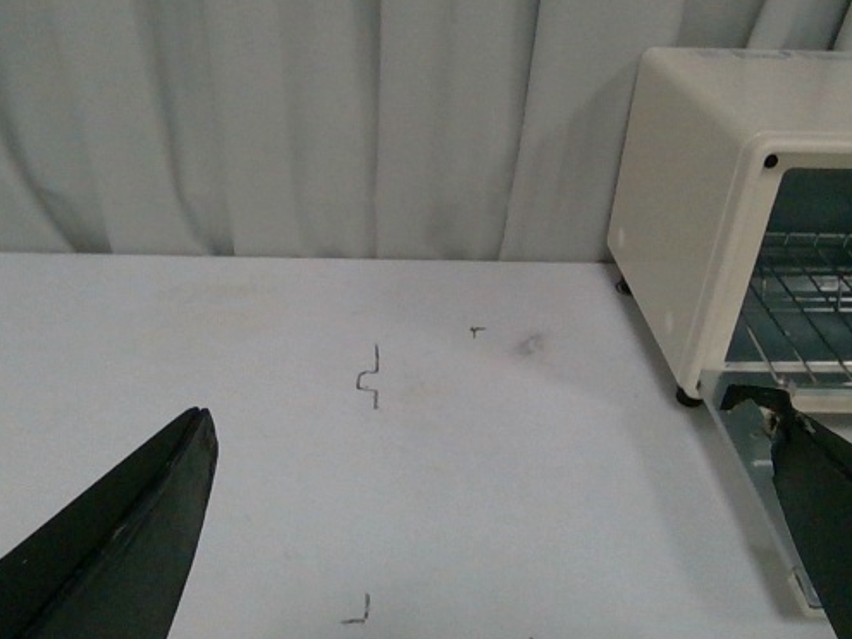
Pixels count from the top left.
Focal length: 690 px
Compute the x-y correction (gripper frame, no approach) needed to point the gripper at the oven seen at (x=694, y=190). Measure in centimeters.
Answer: 16.3cm right, then 10.1cm down
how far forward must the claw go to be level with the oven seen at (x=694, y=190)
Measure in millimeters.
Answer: about 314mm
